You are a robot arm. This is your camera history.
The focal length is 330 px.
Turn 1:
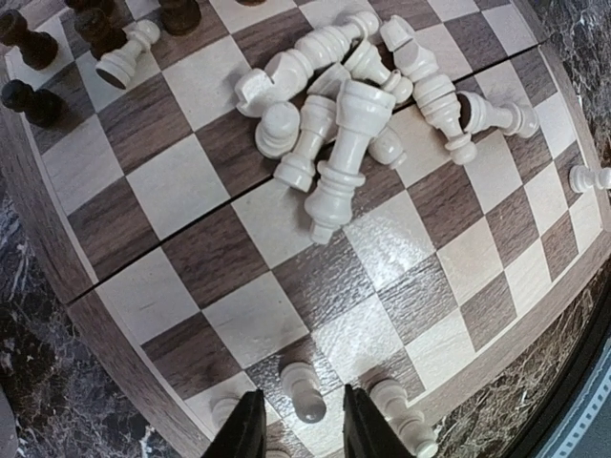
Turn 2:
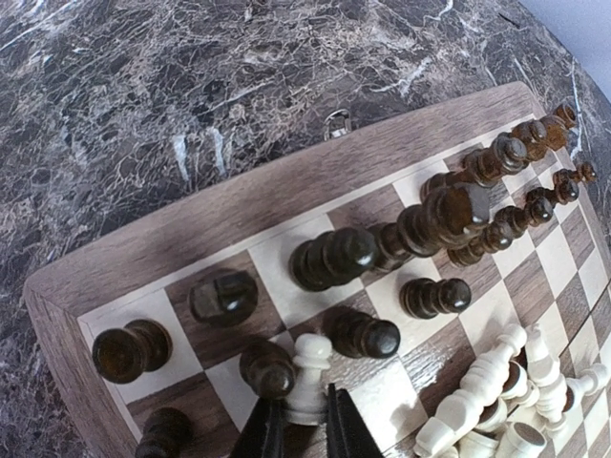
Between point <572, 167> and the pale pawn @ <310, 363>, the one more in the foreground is the pale pawn @ <310, 363>.
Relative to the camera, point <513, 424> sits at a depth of 9 centimeters.
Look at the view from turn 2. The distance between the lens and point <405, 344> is 11 centimeters.
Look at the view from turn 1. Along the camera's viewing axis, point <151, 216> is 11 centimeters out.
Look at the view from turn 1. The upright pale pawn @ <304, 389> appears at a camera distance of 11 centimeters.
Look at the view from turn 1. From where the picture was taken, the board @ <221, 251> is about 12 centimeters away.
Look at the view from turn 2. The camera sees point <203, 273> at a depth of 10 centimeters.
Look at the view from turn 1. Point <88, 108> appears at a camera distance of 11 centimeters.
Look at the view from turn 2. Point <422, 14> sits 19 centimeters from the camera.
